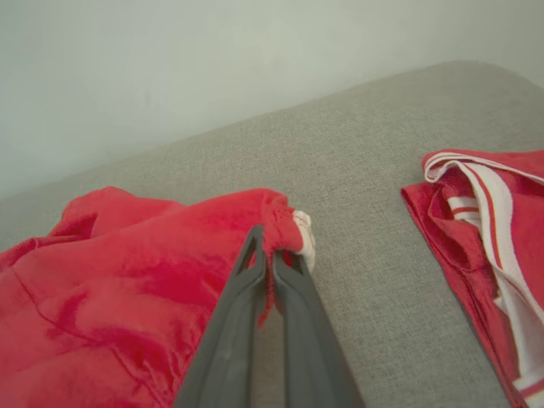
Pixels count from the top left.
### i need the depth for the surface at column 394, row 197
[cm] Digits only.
21.3

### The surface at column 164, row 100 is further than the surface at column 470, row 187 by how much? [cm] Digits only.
29.8

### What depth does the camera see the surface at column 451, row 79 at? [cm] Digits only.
32.5

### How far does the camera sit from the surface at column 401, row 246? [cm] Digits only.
18.5

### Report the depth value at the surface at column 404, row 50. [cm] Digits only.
46.3

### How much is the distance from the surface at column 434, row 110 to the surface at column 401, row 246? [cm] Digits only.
17.4

